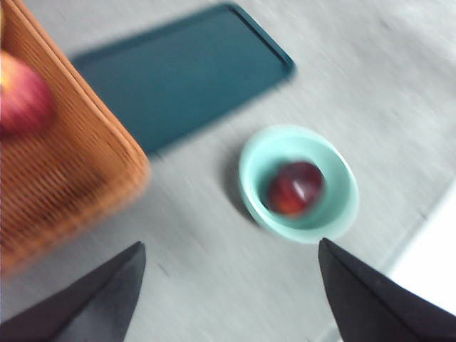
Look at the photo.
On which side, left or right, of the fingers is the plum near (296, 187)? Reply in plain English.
I'd say right.
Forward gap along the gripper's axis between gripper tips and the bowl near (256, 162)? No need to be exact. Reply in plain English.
Around 231mm to go.
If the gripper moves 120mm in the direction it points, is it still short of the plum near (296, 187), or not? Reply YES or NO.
YES
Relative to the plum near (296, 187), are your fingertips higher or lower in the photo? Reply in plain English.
The fingertips are lower in the photo.
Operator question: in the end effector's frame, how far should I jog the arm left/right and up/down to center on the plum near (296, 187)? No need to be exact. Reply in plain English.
Shift 60mm right and 54mm down.
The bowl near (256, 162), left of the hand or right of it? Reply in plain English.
That's right.
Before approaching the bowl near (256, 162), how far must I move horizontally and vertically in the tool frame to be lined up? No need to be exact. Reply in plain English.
Move 24mm right and 44mm down.
